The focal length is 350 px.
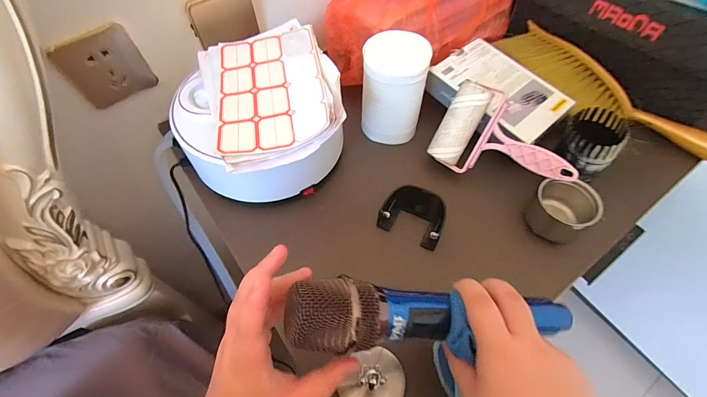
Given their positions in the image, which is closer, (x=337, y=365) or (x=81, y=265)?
(x=337, y=365)

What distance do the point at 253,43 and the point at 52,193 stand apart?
0.936ft

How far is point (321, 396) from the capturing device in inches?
9.49

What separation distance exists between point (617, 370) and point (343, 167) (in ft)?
3.801

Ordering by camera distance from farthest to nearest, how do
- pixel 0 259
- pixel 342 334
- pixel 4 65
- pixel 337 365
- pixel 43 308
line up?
pixel 43 308
pixel 0 259
pixel 4 65
pixel 337 365
pixel 342 334

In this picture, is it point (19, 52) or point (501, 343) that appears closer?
point (501, 343)

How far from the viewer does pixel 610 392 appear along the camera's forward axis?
105.9cm

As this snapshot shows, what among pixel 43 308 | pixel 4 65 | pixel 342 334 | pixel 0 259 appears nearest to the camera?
pixel 342 334

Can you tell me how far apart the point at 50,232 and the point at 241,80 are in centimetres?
27.8

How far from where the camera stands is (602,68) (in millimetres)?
494

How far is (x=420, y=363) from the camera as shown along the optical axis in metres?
0.333

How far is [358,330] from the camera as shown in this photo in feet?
0.726

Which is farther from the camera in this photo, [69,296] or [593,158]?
[69,296]

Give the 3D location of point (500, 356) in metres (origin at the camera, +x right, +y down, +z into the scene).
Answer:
(0.094, 0.101, 0.221)

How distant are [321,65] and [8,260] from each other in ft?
1.358

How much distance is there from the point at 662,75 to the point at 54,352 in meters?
0.955

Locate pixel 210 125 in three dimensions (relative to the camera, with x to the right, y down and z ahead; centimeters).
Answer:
(-15.4, -7.9, 37.3)

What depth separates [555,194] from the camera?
0.431 metres

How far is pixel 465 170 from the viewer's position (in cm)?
45.0

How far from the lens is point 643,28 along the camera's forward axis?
0.445 metres

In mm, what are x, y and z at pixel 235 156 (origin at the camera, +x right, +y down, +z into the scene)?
(-116, -42, 341)

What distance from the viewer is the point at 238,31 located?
48.6cm

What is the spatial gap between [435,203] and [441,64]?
21.2 cm
